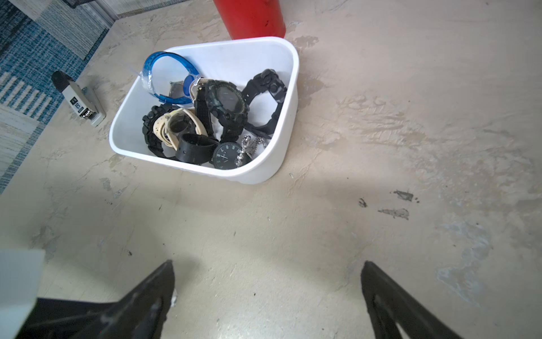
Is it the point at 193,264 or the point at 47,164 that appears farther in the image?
the point at 47,164

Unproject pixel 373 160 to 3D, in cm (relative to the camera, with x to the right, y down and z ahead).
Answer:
(11.5, -0.8, 20.6)

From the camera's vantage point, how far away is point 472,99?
19.9 centimetres

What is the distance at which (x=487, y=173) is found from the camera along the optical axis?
0.173 metres

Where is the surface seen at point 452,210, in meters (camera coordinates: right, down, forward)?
(0.166, 0.036, 0.170)

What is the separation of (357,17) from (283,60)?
0.159 metres

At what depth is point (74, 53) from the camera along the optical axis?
572 millimetres

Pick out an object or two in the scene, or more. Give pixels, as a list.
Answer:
- storage box (264, 170)

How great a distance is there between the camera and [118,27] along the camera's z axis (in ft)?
1.849

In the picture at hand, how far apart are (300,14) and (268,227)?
337 millimetres

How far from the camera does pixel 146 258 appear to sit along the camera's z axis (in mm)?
248

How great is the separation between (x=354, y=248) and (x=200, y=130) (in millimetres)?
215

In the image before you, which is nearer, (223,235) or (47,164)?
(223,235)

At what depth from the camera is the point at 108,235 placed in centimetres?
28.3

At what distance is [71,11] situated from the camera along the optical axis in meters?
0.554

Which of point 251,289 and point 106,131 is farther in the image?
point 106,131

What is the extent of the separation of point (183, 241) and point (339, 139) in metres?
0.225

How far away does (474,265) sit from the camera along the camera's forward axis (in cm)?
15.4
